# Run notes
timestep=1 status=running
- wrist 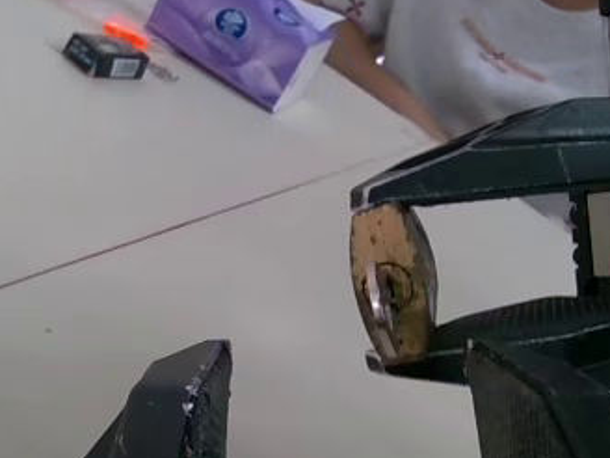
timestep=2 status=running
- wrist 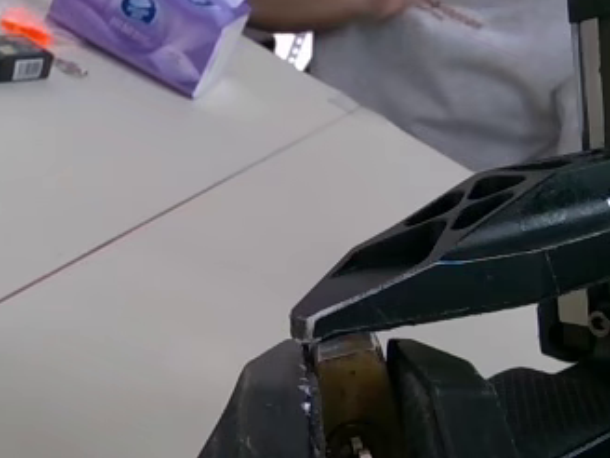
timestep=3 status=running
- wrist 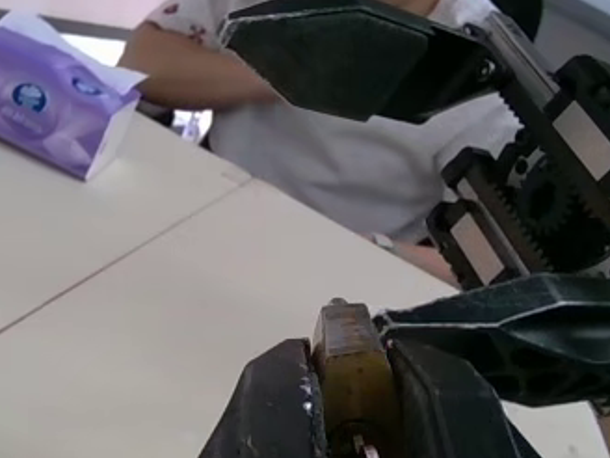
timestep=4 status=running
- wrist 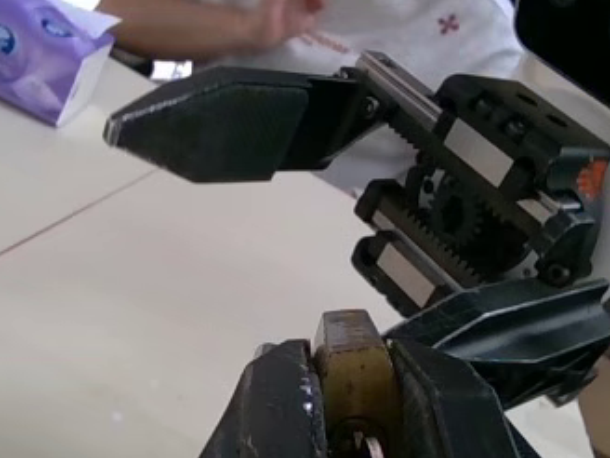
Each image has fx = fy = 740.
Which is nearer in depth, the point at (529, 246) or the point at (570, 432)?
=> The point at (529, 246)
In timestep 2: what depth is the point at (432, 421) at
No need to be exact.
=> 3 in
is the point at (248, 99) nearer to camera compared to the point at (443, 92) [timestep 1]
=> Yep
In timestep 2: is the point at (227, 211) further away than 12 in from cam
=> Yep
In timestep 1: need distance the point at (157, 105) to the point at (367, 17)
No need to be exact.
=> 21 in
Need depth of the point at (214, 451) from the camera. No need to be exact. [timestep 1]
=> 3 in
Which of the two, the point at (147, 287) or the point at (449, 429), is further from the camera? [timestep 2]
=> The point at (147, 287)
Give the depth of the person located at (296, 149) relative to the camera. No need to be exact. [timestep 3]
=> 37 in
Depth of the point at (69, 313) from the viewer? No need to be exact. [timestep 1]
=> 10 in
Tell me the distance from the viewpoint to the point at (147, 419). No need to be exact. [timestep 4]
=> 12 in
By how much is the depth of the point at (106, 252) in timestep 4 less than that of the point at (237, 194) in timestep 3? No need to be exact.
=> 13 in
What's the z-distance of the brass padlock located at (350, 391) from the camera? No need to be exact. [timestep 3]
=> 4 in
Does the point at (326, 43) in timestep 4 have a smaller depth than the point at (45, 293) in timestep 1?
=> Nope
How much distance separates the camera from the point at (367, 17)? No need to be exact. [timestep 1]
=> 37 in
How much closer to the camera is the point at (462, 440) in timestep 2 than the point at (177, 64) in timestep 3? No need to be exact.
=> 34 in
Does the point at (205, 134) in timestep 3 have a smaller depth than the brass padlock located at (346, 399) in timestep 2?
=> Nope
